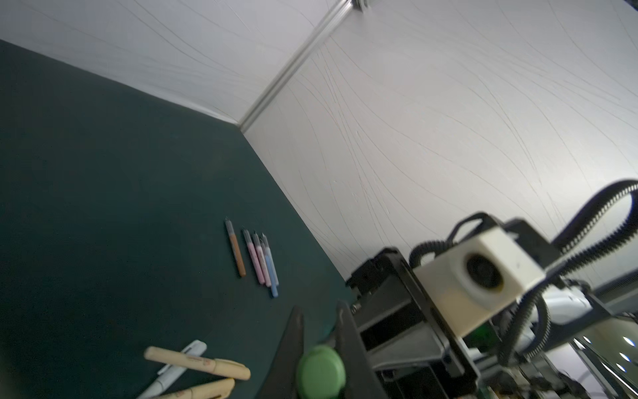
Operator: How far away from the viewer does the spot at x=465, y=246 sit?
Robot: 13 cm
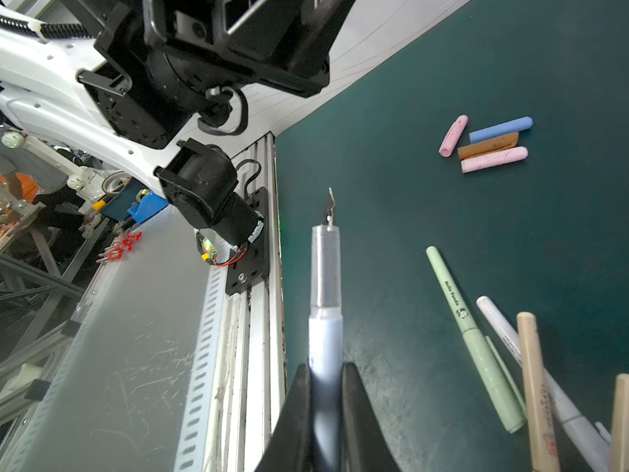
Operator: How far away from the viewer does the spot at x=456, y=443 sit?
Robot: 17 cm
